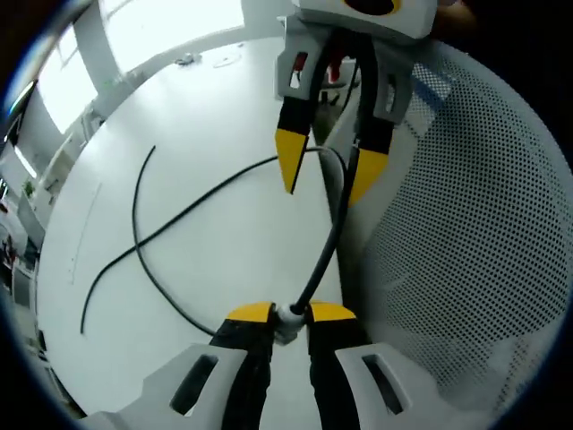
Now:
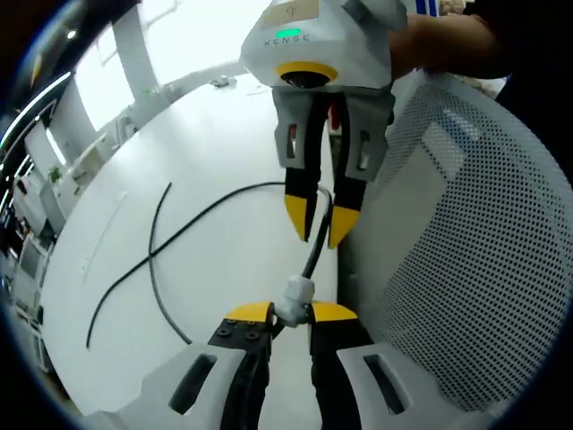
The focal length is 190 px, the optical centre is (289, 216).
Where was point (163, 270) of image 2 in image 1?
[150, 253]
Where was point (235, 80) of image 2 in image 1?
[199, 56]
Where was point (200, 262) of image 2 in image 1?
[188, 236]
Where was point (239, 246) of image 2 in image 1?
[226, 213]
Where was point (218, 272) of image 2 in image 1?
[208, 243]
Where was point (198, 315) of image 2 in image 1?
[194, 293]
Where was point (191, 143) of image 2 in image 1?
[161, 122]
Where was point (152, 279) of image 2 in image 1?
[140, 265]
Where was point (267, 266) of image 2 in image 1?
[257, 229]
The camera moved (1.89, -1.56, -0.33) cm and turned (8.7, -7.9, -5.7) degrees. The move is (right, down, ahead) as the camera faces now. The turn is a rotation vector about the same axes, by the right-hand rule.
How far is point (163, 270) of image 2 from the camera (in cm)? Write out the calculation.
In image 1: (150, 253)
Lens distortion: too large to triangulate
Depth ≈ 25.5 cm
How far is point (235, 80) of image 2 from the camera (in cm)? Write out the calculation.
In image 1: (199, 56)
Lens distortion: too large to triangulate
Depth ≈ 114.0 cm
